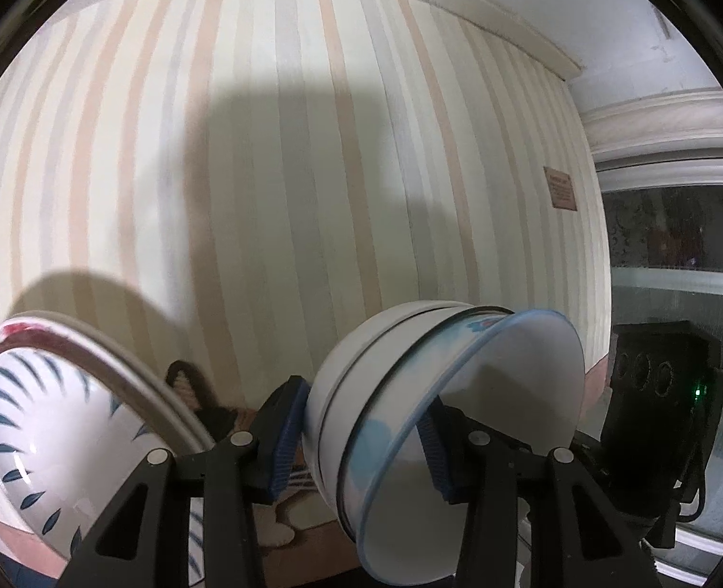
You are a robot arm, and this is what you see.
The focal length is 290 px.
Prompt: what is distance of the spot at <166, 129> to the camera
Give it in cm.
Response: 12.6 cm

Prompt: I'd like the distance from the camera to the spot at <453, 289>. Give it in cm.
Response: 20.9 cm

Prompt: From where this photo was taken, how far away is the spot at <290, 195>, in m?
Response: 0.160 m

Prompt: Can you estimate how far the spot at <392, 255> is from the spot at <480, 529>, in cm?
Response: 16.3 cm

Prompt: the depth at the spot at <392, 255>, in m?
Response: 0.188 m

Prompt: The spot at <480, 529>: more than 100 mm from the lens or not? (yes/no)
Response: no

